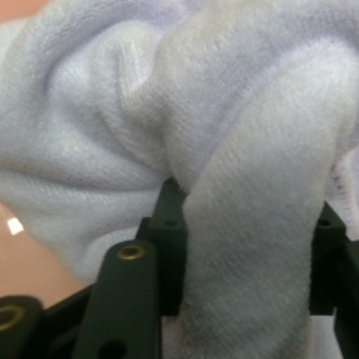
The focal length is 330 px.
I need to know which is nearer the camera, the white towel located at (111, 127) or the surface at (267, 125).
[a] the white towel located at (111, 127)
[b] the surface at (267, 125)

[b]

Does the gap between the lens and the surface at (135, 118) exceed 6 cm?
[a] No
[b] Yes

[b]

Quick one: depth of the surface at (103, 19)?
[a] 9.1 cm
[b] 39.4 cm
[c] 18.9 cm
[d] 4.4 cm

[a]

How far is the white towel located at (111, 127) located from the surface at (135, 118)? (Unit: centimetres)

0.9 cm

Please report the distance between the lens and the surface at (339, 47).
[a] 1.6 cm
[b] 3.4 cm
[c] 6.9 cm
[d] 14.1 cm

[c]

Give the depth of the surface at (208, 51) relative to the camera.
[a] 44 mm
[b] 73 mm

[b]

